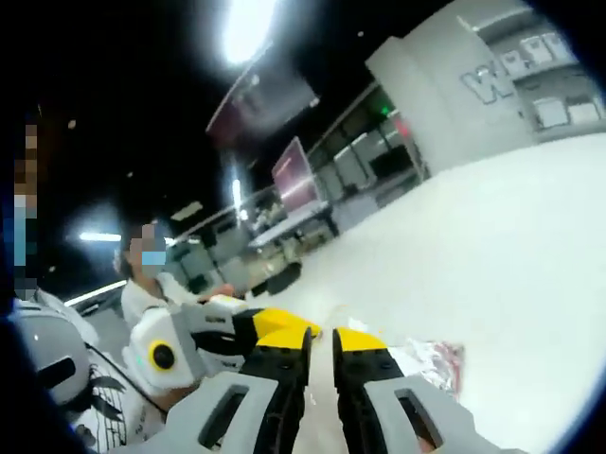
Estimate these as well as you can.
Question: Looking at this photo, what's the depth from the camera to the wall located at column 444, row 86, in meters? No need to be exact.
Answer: 1.64

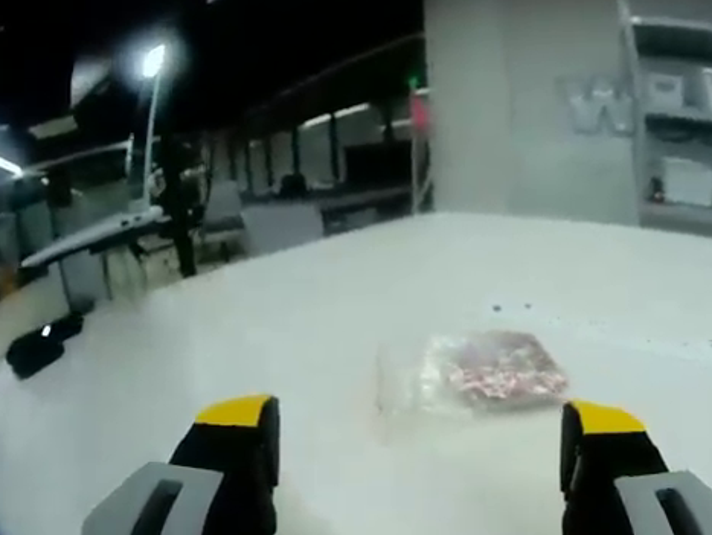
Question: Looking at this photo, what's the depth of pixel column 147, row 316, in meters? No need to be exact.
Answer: 0.38

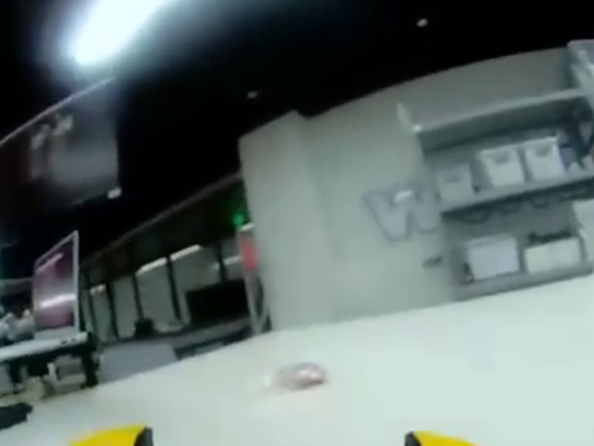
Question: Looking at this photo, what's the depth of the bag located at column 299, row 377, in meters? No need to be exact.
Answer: 0.44

